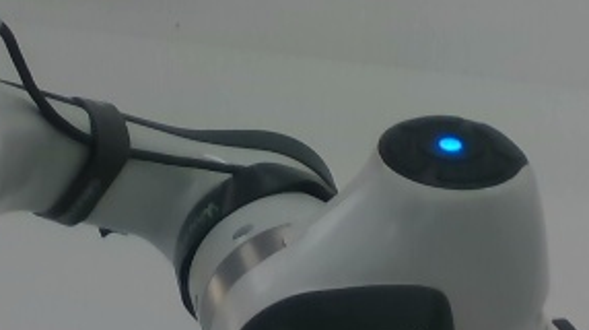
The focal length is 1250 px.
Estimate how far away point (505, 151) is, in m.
0.593
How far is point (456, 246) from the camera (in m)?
0.579
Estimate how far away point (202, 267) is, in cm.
62.8
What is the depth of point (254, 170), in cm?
65.8
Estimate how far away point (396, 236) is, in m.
0.578
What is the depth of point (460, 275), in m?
0.586
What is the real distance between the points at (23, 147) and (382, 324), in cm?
18.4
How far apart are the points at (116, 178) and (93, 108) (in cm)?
3.8
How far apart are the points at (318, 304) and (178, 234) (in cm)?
11.5
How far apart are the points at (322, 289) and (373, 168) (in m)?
0.063
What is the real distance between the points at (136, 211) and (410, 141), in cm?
15.3
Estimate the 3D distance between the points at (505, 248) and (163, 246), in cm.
18.9
